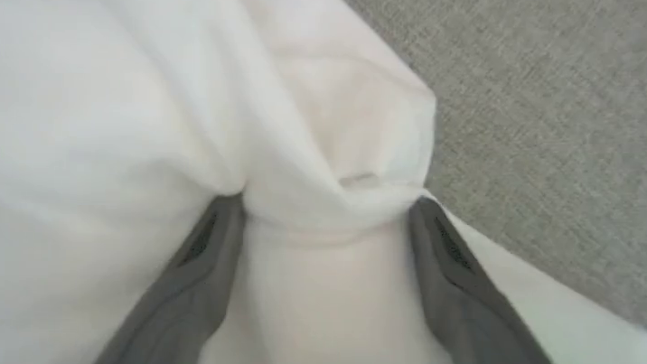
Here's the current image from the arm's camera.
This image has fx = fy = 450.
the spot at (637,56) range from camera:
11 cm.
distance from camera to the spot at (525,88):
10 cm.
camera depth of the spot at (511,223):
10 cm.
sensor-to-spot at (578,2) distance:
10 cm.
